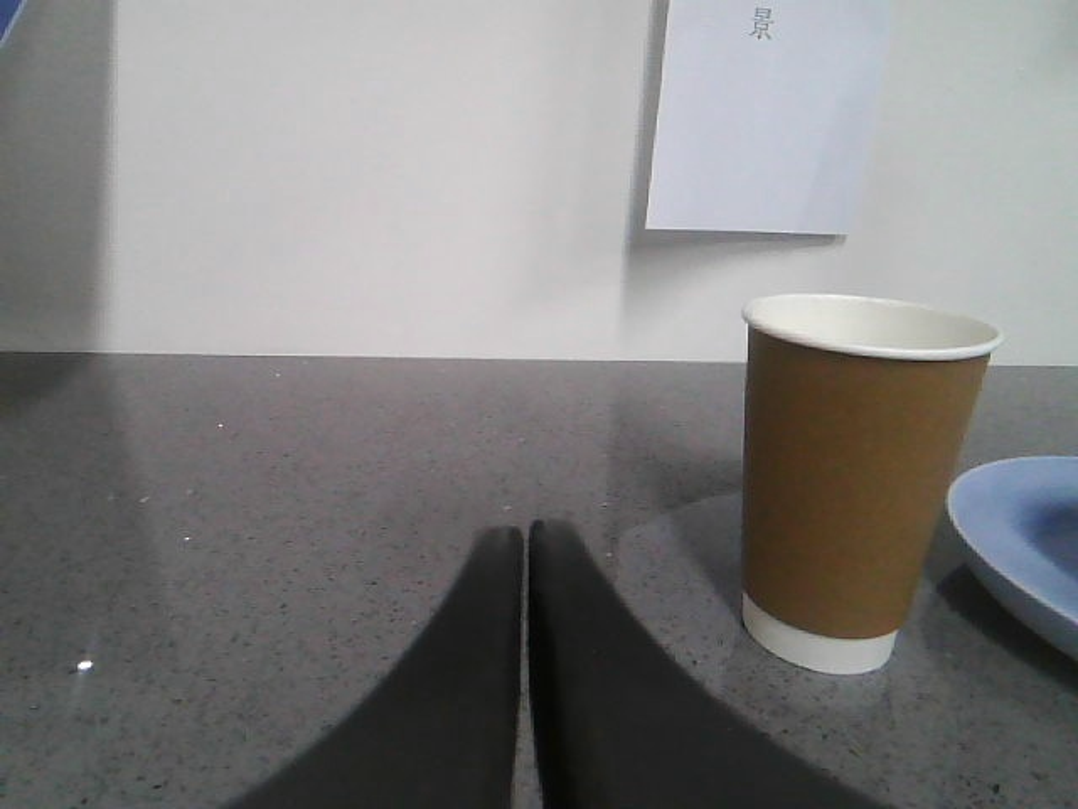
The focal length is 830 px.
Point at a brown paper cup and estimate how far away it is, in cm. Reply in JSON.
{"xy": [863, 386], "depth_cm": 27.6}
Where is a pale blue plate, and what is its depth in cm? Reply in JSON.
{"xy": [1013, 506], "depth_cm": 42.3}
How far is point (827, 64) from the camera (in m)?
0.648
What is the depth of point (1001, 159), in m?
0.704
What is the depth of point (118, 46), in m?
0.616
